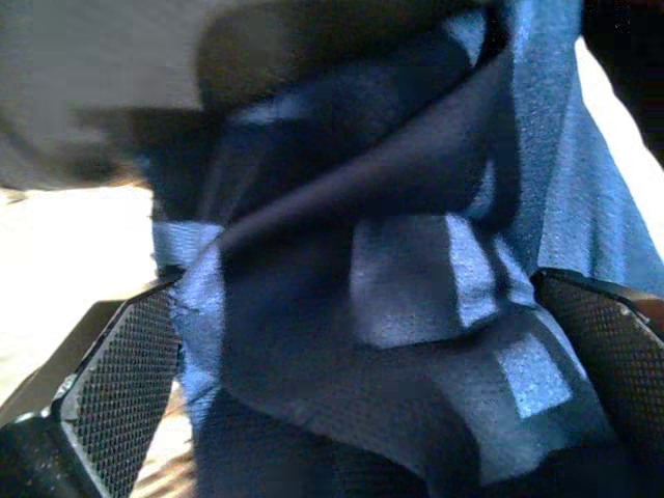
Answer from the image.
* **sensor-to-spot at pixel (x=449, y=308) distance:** 92mm
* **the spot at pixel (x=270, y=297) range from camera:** 99mm
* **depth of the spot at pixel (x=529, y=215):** 109mm
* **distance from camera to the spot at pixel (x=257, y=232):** 101mm
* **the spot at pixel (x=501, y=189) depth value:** 107mm
